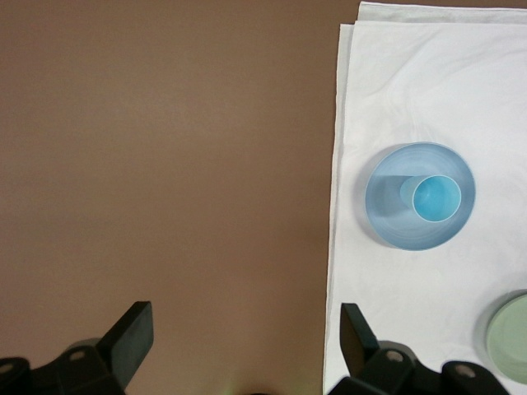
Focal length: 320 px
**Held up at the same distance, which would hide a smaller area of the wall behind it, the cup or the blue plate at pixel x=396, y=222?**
the cup

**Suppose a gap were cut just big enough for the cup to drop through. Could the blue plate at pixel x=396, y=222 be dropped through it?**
no

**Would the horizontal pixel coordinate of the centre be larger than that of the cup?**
no

